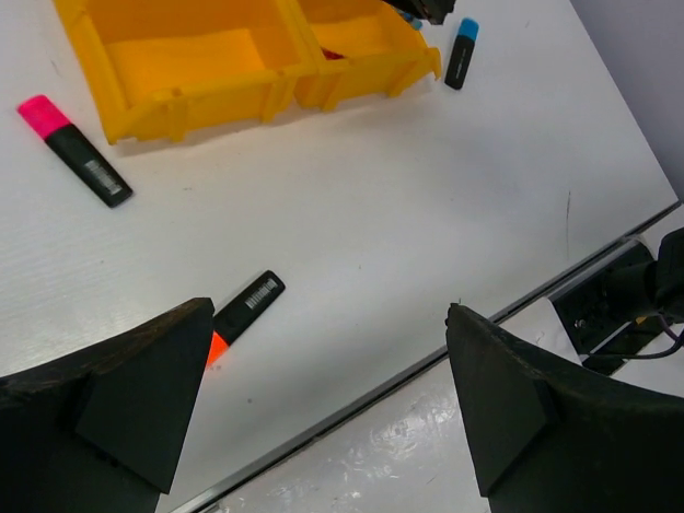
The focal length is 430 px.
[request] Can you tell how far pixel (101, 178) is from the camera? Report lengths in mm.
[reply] 351 millimeters
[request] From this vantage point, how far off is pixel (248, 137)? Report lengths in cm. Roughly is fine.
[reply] 42 centimeters
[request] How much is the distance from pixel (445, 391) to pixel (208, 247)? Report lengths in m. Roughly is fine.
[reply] 0.27 meters
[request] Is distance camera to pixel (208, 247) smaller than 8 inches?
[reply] No
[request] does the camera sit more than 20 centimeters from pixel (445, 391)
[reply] Yes
